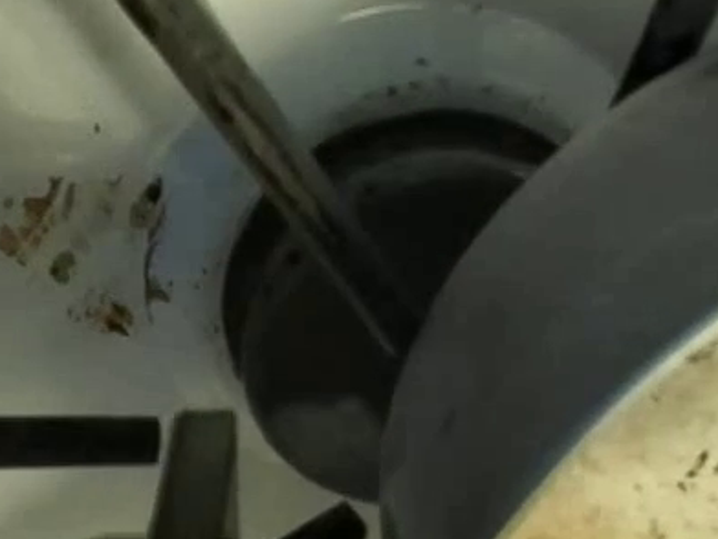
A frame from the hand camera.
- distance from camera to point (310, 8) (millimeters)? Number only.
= 216
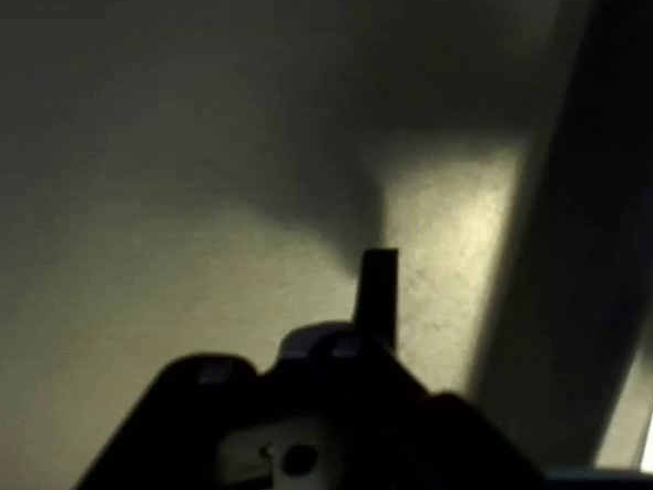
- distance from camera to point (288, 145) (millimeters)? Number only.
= 176
